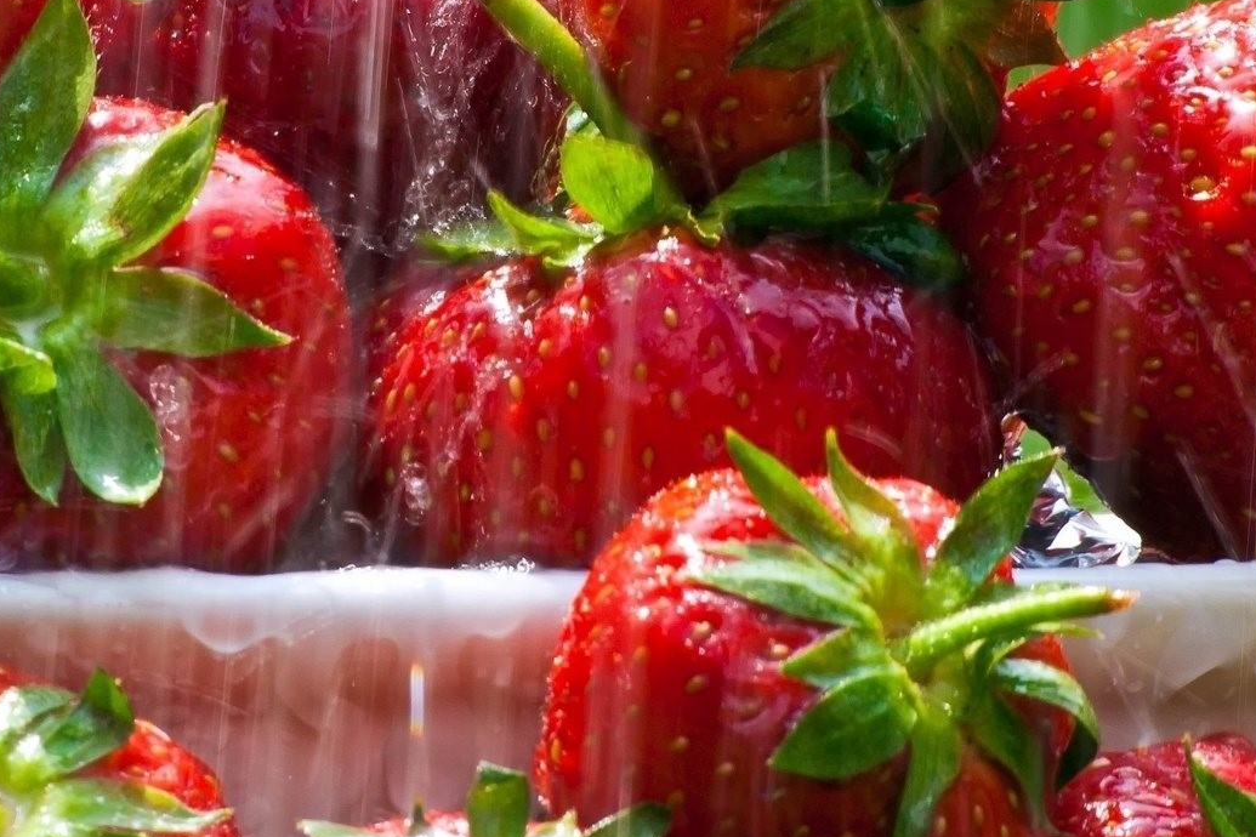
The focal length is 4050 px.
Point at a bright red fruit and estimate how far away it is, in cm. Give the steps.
Location: (661, 389)
Opposite edges: (373, 436), (978, 347)
Size in the image = sqrt((978 - 373)**2 + (436 - 347)**2) = 612 px
Real size ~ 3.9 cm
Distance from the camera = focal length * real size / size in the image = 4050 * 3.9 / 612 = 25.8 cm
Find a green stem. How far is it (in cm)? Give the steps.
Location: (1006, 620)
Opposite edges: (894, 650), (1130, 592)
Size in the image = sqrt((1130 - 894)**2 + (650 - 592)**2) = 243 px
Real size ~ 1.3 cm
Distance from the camera = focal length * real size / size in the image = 4050 * 1.3 / 243 = 21.7 cm
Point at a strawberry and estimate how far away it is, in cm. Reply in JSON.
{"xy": [63, 334], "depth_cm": 25.3}
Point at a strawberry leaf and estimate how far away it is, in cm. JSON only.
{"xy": [41, 104], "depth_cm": 26.0}
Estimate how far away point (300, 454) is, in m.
0.262
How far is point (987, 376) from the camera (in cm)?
26.6
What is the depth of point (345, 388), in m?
0.267
